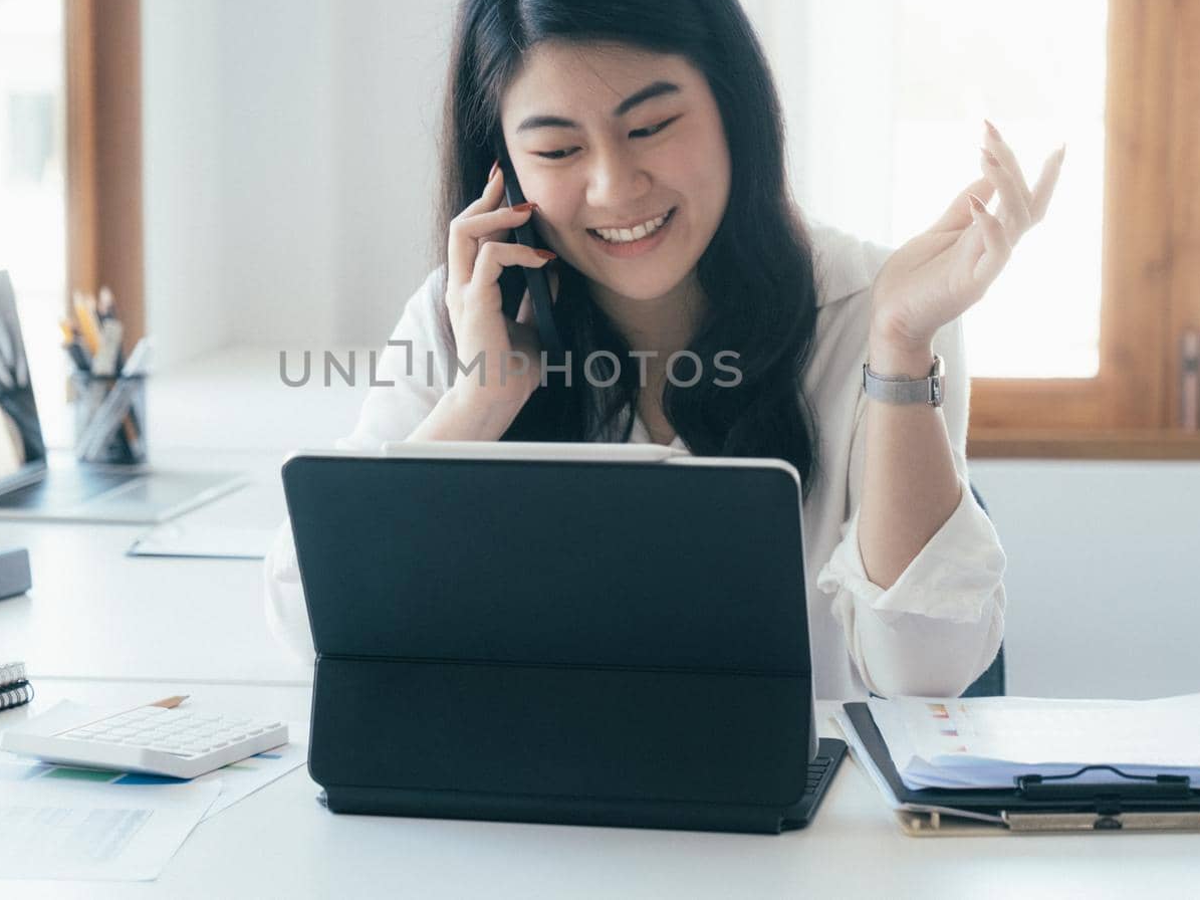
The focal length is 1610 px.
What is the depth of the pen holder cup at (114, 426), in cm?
221.5
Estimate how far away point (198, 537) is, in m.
1.782
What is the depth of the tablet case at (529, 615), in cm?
96.1
